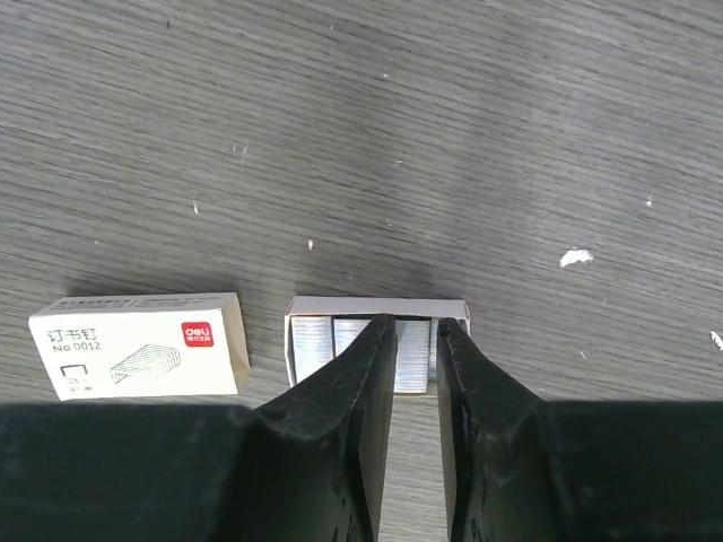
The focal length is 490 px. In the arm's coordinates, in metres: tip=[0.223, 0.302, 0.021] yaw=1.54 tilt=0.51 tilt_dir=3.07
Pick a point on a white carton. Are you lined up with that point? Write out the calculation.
White carton: at (125, 344)
Going straight down, the gripper lands at: (413, 322)
Gap right in the picture ≈ -0.085 m
Gap up in the picture ≈ -0.002 m
Picture right, in the arm's axes = (cos(yaw), sin(yaw)) = (cos(1.54), sin(1.54)) = (0.031, 1.000)
Picture up, in the arm's axes = (-sin(yaw), cos(yaw)) = (-1.000, 0.031)
Move = gap right * picture right + gap up * picture up = -0.085 * (0.031, 1.000) + (-0.002) * (-1.000, 0.031) = (-0.001, -0.085) m
New position = tip + move = (0.223, 0.302) + (-0.001, -0.085) = (0.222, 0.217) m
Length of the move = sqrt((-0.001)^2 + (-0.085)^2) = 0.085 m
Lined up (within 0.02 m)? 0.085 >= 0.02, so no
